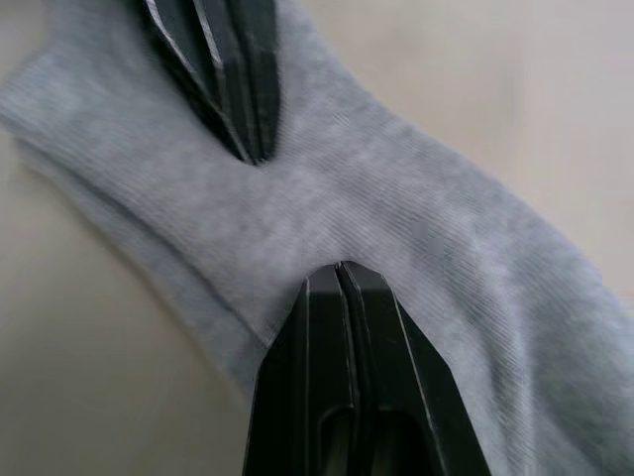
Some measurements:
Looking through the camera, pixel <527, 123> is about 11.4 centimeters away.
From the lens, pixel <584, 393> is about 8.7 centimeters away.
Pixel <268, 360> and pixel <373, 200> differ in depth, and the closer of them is pixel <268, 360>.
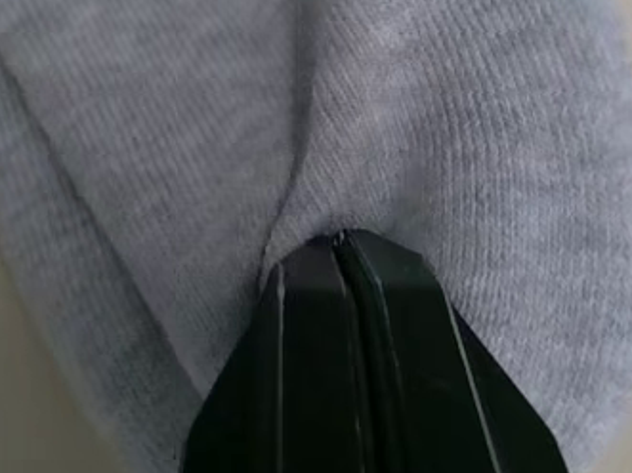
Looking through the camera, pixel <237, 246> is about 9.2 centimeters away.
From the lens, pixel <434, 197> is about 9.4 centimeters away.
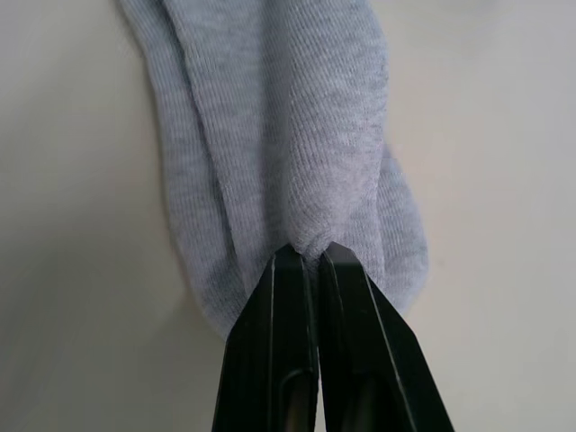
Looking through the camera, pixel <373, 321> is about 6.3 centimeters away.
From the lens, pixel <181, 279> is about 10.7 centimeters away.
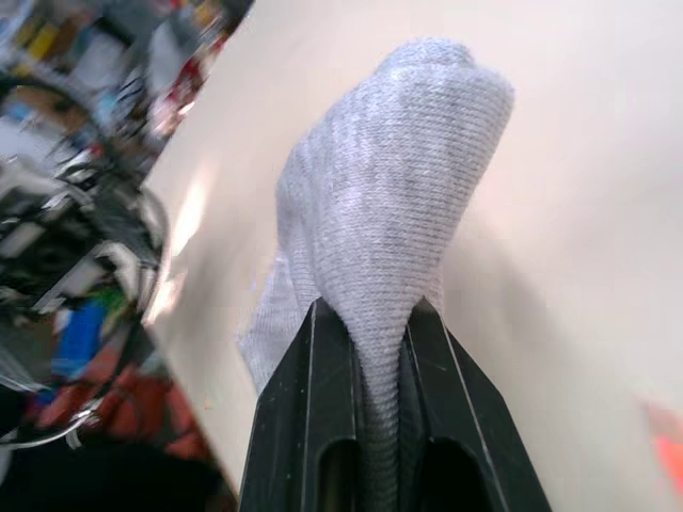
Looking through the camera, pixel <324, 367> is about 6.3 centimeters away.
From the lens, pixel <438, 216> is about 7.3 centimeters away.
